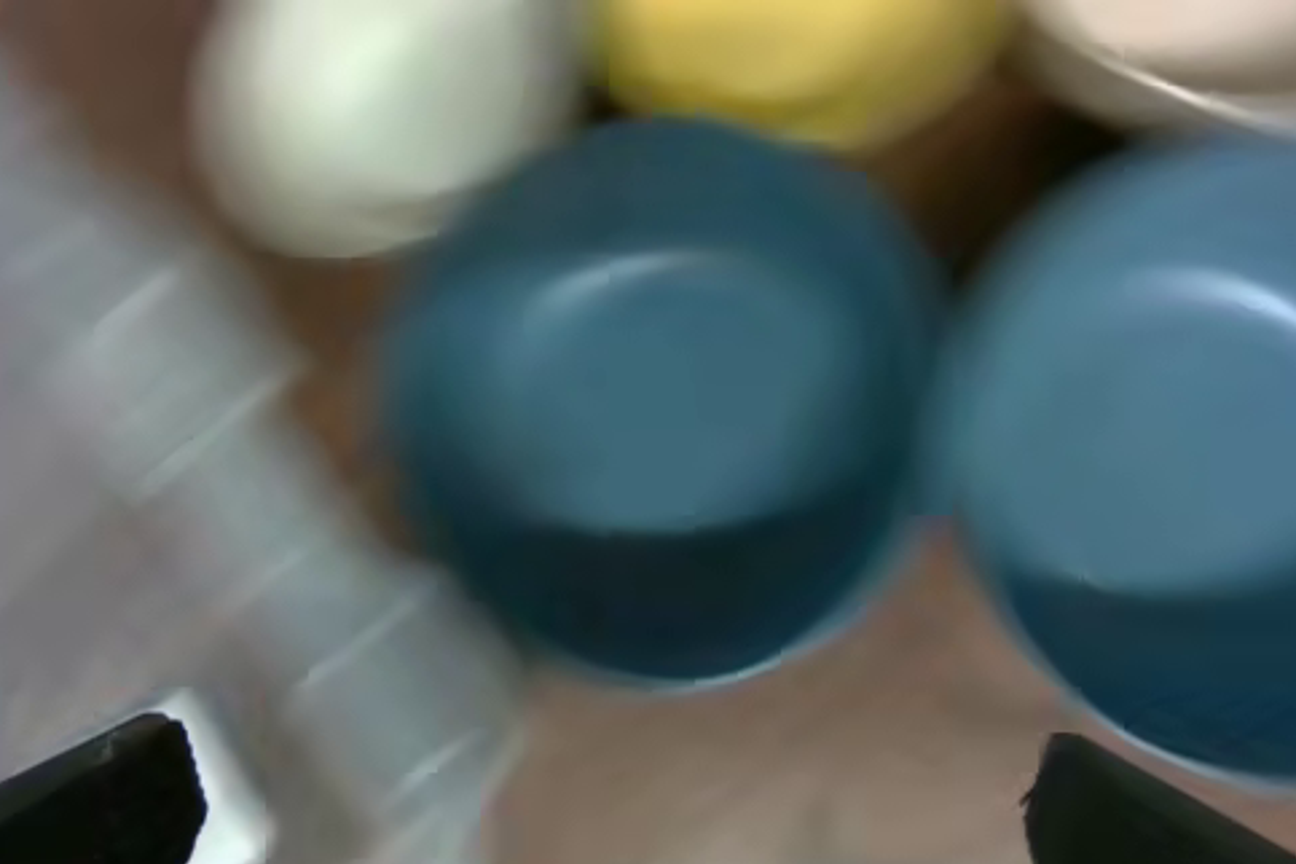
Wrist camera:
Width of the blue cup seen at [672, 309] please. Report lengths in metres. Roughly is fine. 0.17 metres
